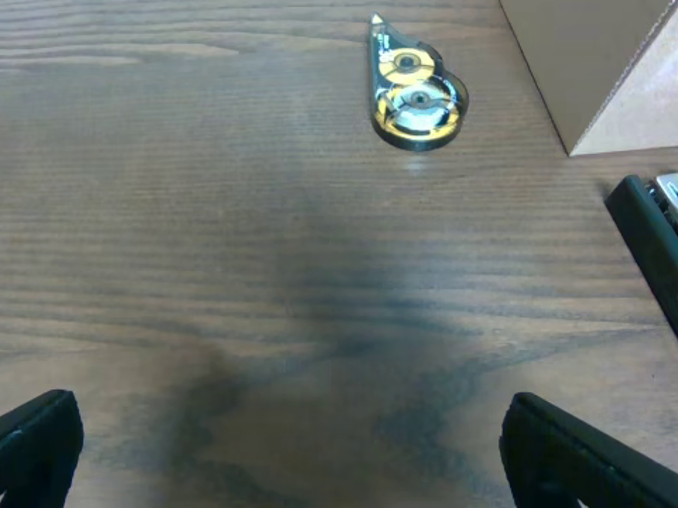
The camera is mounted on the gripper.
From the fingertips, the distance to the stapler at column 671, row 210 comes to 0.184 meters.
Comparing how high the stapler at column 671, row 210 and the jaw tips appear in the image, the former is higher.
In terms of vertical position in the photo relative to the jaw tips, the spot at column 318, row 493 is further down.
